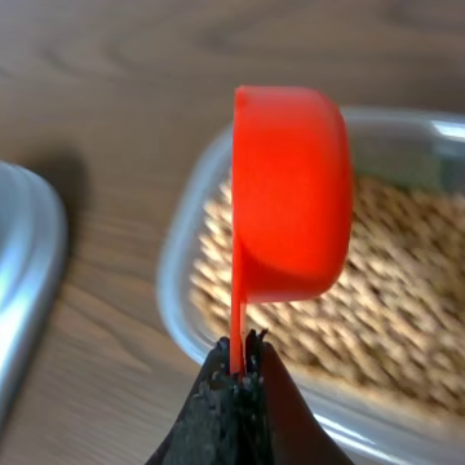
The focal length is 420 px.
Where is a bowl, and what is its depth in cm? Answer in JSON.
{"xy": [464, 155], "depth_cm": 15.8}
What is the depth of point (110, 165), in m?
0.325
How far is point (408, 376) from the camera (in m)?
0.160
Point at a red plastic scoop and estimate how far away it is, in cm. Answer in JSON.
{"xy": [289, 163], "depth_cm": 10.0}
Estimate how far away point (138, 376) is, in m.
0.253
